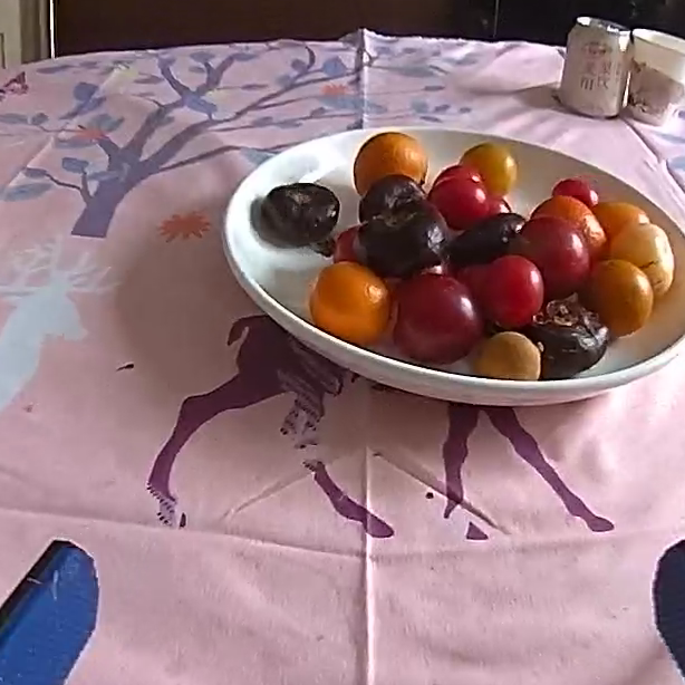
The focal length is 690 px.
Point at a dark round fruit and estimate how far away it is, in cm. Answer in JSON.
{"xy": [300, 215], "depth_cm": 36.0}
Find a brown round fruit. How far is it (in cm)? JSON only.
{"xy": [616, 291], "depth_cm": 31.2}
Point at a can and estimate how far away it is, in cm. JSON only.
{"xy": [597, 59], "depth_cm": 58.2}
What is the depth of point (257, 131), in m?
0.524
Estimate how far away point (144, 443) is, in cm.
27.0
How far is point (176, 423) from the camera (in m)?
0.279
